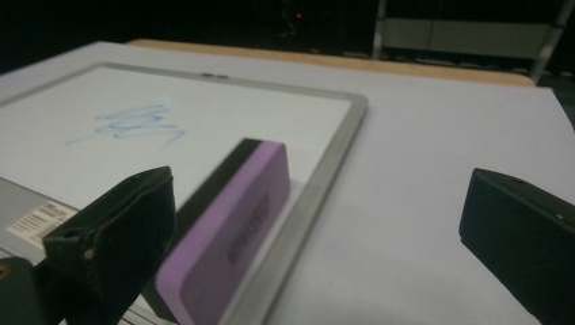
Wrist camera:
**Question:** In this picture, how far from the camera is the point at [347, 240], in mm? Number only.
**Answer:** 199

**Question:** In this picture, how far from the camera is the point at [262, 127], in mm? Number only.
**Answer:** 303

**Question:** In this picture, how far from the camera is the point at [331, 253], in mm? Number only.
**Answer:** 191

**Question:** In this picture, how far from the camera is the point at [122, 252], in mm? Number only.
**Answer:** 63

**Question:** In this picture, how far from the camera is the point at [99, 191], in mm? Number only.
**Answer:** 243

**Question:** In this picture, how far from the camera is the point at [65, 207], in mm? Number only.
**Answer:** 219

